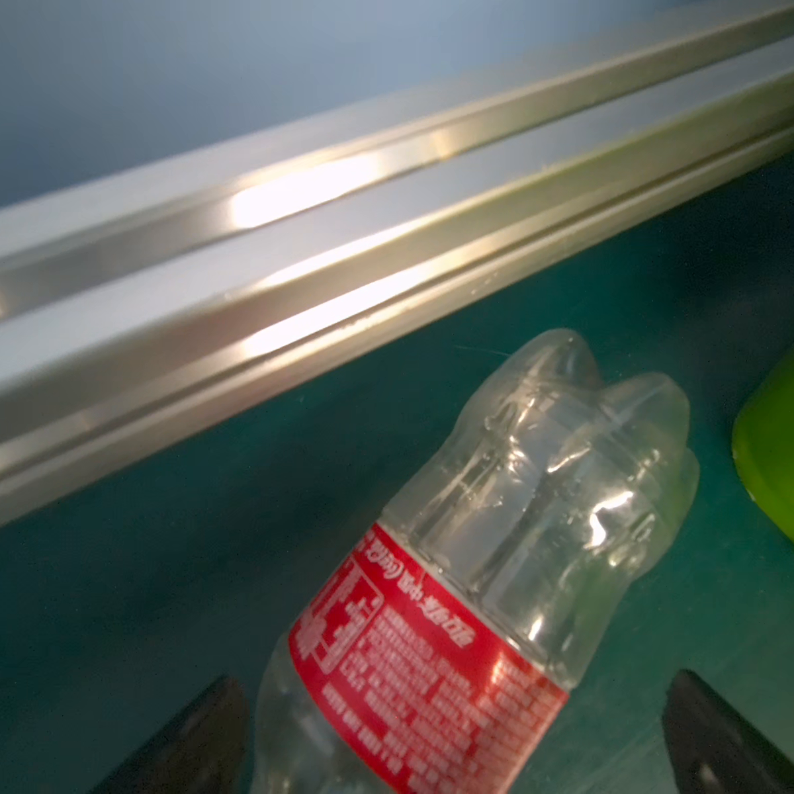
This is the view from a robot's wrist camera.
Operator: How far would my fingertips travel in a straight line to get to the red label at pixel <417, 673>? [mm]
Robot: 14mm
